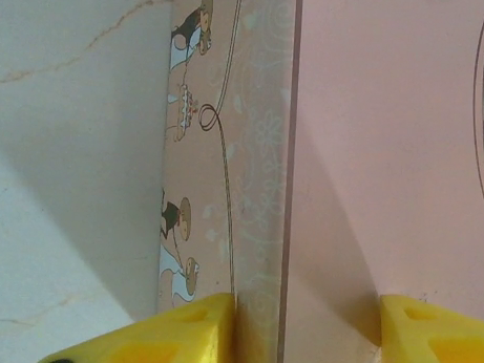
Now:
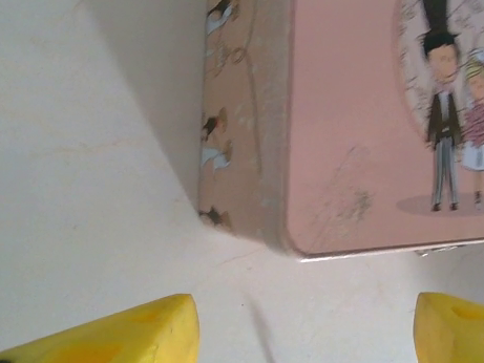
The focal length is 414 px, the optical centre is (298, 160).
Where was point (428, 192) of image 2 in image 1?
out of view
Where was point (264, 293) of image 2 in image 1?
out of view
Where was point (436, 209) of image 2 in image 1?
out of view
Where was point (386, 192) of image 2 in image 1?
out of view
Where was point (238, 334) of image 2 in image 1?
out of view
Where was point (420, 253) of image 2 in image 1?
hidden
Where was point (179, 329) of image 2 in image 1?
on the gripper
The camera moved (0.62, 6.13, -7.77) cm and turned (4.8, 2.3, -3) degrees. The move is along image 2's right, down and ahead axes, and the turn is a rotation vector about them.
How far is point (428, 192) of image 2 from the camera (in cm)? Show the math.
In image 1: out of view, so can't triangulate
Estimated depth ~ 21.1 cm
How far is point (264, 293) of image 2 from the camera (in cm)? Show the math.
In image 1: out of view, so can't triangulate
Estimated depth ~ 24.8 cm
